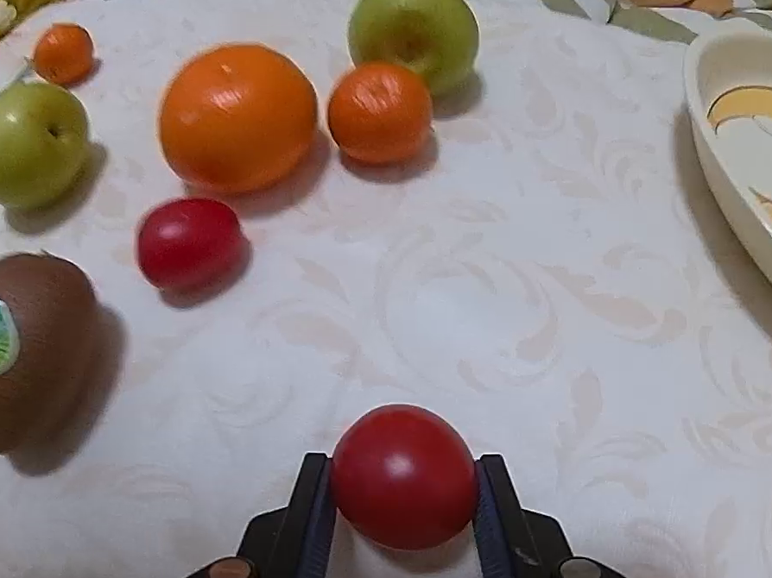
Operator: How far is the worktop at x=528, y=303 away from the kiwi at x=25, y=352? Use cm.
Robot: They're about 14.8 centimeters apart.
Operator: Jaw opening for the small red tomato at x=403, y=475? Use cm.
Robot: Just about 3.3 centimeters.
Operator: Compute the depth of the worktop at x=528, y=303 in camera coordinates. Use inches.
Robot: I'd estimate 6.2 inches.
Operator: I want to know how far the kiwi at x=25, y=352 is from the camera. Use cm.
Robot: I'd estimate 11.8 centimeters.
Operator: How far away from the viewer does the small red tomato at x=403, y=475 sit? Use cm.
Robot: Roughly 10.3 centimeters from the viewpoint.
